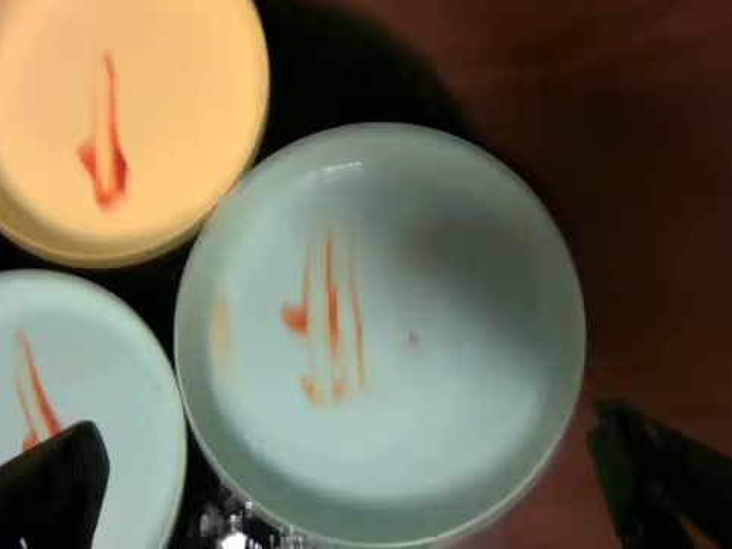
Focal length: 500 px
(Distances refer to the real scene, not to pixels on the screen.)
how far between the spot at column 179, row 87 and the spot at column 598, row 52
Approximately 225 mm.
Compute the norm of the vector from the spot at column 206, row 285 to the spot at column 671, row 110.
Just about 253 mm.
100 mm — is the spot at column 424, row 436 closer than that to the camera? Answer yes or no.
No.
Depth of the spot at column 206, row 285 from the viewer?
Estimated at 247 mm.
